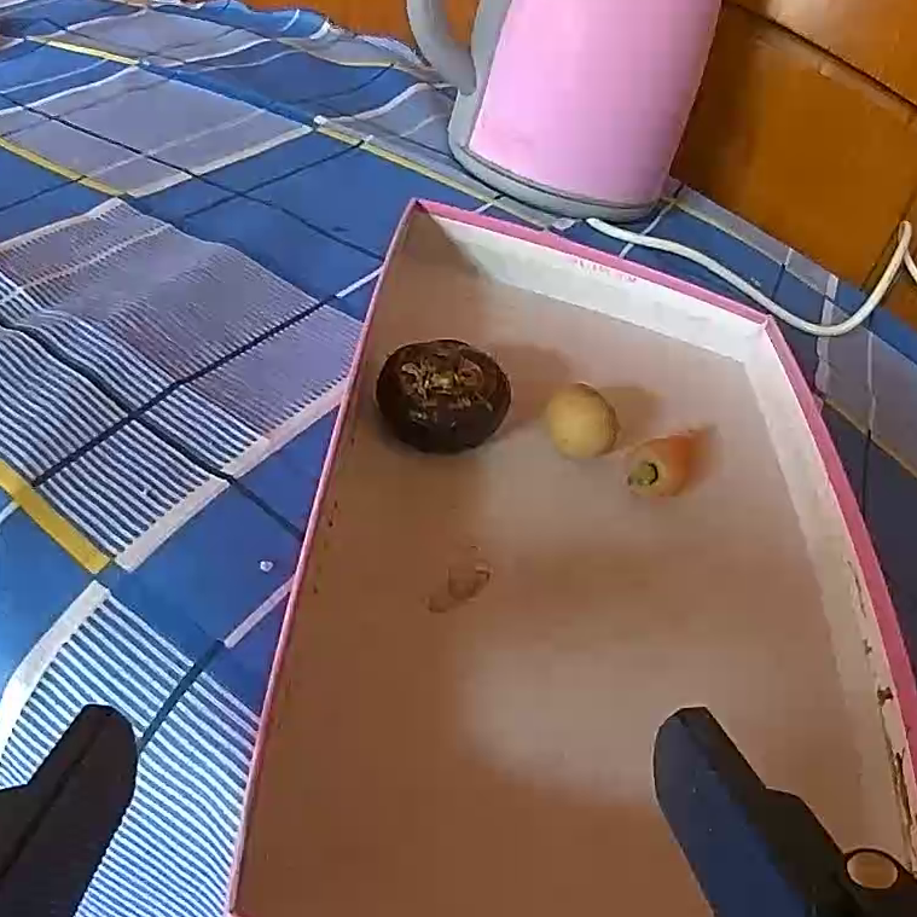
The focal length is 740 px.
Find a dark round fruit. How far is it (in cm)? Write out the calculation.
Location: (442, 393)
Edge pixels: (375, 396), (511, 396)
Apparent span = 511 - 375 = 136 px
Real span ≈ 4.4 cm
Depth = focal length · real span / apparent span = 740 · 4.4 / 136 = 23.9 cm
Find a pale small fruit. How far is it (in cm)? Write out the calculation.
Location: (581, 421)
Edge pixels: (569, 386), (593, 458)
Apparent span = √((593 - 569)² + (458 - 386)²) = 76 px
Real span ≈ 2.6 cm
Depth = focal length · real span / apparent span = 740 · 2.6 / 76 = 25.3 cm
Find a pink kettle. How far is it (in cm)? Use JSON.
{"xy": [581, 28], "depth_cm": 33.0}
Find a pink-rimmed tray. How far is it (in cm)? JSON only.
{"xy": [859, 535], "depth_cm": 22.6}
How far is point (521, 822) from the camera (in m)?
0.165
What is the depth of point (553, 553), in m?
0.224
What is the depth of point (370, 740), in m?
0.172
